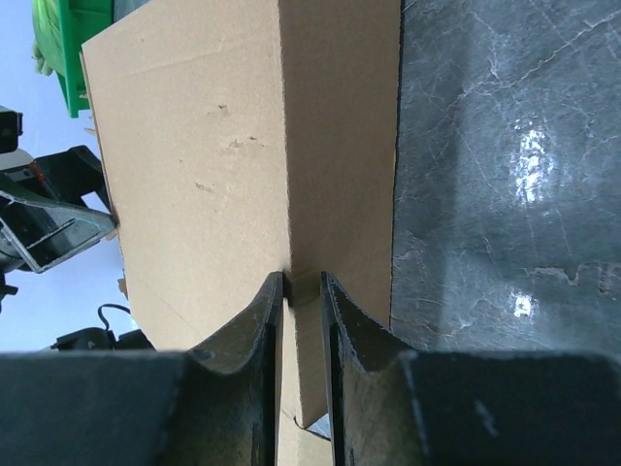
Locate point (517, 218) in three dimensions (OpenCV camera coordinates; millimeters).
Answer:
(72, -5, 130)

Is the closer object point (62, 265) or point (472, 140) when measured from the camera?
point (472, 140)

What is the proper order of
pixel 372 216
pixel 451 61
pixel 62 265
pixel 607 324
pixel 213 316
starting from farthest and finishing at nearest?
1. pixel 62 265
2. pixel 213 316
3. pixel 372 216
4. pixel 451 61
5. pixel 607 324

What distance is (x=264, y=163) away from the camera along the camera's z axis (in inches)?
5.54

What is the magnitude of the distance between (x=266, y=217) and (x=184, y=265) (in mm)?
106

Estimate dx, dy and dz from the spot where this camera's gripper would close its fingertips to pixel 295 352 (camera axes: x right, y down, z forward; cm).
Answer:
(-0.3, 3.0, 0.4)

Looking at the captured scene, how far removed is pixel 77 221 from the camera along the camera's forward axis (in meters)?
0.327

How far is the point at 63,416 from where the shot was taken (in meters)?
0.031

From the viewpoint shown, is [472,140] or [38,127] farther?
[38,127]

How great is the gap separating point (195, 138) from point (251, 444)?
0.490 feet

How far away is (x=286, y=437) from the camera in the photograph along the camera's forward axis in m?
0.177

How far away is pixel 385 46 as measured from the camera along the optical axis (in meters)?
0.144

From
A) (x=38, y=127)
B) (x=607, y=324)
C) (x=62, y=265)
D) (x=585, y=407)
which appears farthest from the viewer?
(x=62, y=265)

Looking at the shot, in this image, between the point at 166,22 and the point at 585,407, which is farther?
the point at 166,22

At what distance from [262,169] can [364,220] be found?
0.157 ft

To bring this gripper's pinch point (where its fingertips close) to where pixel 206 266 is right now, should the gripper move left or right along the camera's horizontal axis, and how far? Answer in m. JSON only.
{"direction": "left", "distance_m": 0.054}

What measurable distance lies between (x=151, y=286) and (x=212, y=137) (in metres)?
0.172

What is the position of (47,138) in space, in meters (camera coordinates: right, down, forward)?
(-0.529, -0.192, 0.757)

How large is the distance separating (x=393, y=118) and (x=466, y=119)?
0.098 ft

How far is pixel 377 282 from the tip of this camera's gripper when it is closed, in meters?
0.043

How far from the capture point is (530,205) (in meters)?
0.126

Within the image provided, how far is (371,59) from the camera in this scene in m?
0.141

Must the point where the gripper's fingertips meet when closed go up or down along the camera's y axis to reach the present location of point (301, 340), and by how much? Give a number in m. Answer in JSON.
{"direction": "down", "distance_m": 0.024}

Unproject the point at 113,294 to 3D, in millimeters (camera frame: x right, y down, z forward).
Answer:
(-462, 144, 890)

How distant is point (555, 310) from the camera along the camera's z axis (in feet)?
0.414

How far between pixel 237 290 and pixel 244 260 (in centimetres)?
2.1

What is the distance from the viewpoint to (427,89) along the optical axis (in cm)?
14.8
